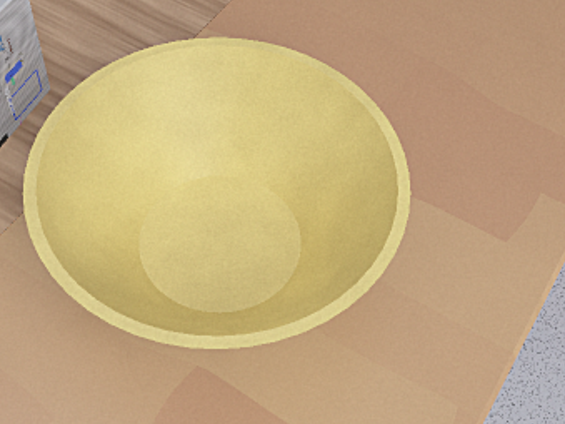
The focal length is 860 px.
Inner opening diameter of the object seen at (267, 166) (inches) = 4.6
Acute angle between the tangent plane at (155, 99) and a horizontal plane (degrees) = 55
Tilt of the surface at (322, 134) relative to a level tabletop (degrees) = 54
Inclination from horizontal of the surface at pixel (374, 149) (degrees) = 60
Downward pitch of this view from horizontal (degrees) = 55
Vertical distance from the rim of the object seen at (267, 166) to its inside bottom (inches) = 1.6
